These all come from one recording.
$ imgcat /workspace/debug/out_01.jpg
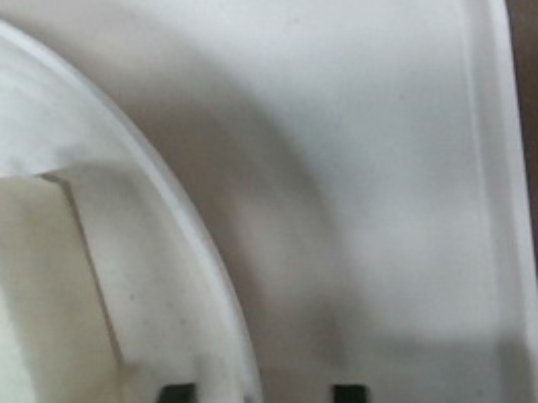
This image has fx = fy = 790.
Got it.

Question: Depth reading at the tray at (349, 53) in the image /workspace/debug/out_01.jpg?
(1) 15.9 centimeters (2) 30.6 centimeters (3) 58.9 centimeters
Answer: 1

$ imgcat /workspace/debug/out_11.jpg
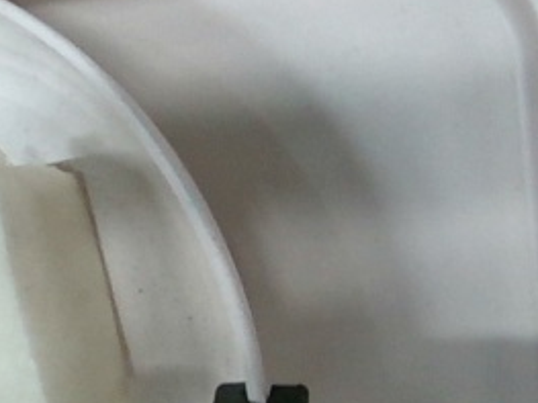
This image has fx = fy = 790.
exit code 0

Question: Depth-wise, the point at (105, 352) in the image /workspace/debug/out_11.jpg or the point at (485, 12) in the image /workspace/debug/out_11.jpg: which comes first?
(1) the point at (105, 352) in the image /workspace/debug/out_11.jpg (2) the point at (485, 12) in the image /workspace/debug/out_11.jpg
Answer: 2

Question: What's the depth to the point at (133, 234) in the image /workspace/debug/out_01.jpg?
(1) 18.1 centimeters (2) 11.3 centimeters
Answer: 1

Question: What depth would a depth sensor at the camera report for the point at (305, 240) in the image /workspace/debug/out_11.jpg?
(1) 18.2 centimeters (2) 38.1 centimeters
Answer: 1

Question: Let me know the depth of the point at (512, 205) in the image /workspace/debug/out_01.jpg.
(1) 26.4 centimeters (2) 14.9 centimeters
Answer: 2

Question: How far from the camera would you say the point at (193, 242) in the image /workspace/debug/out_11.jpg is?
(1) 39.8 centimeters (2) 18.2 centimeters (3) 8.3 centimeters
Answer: 2

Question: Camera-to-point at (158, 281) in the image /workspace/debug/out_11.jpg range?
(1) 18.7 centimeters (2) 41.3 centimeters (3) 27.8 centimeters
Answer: 1

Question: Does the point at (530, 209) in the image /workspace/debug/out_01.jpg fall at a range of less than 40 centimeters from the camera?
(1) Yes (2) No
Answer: 1

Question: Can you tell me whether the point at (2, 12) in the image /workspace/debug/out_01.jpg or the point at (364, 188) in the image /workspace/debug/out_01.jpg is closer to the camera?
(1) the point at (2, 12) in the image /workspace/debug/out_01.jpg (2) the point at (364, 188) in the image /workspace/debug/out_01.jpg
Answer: 2

